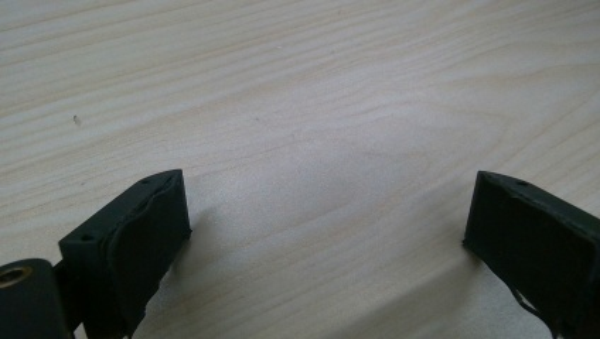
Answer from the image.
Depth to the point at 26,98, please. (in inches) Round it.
5
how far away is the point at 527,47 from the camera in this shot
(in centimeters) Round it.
14
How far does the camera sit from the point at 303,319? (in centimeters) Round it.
9
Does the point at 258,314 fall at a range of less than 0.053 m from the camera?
No.
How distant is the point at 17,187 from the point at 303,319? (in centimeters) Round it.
11
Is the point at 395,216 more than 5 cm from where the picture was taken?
Yes.
